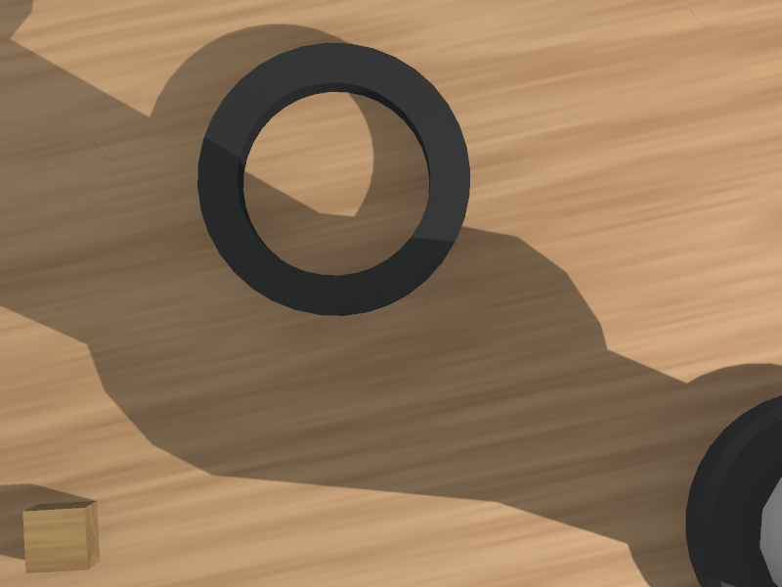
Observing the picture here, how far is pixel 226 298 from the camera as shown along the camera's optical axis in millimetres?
624

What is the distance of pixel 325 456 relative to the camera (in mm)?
622

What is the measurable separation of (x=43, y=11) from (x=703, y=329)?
11.79 inches

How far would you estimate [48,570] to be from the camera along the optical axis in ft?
1.960

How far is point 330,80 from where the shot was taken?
602 mm

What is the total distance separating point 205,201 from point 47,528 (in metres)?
0.142

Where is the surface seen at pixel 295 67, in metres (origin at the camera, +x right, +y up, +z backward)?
(-0.038, 0.089, -0.602)

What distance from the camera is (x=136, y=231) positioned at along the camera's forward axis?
0.625m

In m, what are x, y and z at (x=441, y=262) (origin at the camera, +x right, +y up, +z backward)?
(0.020, 0.012, -0.600)

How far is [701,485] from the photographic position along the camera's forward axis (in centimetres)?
60.0

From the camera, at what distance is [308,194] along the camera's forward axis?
625mm

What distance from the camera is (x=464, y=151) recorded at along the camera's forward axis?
60.1cm

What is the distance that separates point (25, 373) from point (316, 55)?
175 mm

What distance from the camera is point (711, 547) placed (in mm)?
586

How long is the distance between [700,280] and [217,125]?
8.06 inches

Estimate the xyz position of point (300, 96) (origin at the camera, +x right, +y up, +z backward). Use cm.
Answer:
(-3.7, 8.0, -61.9)

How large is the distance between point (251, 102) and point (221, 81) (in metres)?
0.031

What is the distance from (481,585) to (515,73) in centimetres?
20.9
